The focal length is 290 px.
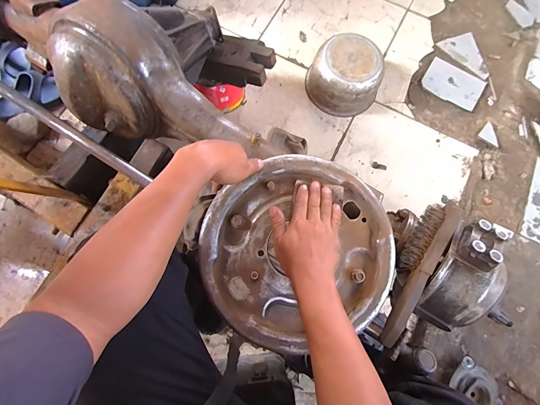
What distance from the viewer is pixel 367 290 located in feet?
1.446

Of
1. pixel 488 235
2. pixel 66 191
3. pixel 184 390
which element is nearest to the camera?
pixel 184 390

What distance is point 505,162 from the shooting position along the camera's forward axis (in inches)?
35.18

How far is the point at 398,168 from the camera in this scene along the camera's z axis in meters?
0.876

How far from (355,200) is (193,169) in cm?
26.8

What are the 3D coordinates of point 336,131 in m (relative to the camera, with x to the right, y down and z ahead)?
(0.208, -0.224, 0.901)

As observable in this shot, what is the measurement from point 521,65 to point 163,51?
117.2cm

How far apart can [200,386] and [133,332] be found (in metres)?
0.117

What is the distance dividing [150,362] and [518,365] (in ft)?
2.941

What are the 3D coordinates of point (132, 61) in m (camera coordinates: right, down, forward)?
(-0.227, -0.233, 0.475)

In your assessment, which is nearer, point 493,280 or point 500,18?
point 493,280

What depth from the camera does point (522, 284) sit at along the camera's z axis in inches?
31.64

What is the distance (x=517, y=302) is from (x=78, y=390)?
1013mm

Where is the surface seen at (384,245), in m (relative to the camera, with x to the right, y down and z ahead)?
(0.179, 0.068, 0.448)

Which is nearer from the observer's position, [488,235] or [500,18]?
[488,235]

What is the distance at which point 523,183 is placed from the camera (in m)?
0.870

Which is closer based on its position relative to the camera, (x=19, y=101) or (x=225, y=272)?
(x=225, y=272)

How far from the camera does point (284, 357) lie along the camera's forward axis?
2.355 ft

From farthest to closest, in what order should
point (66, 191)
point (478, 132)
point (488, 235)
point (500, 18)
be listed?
point (500, 18) → point (478, 132) → point (66, 191) → point (488, 235)

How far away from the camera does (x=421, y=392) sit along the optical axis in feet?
1.308

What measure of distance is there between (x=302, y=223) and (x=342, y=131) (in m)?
0.580

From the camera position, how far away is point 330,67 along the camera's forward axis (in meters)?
0.811

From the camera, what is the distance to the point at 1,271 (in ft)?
2.419
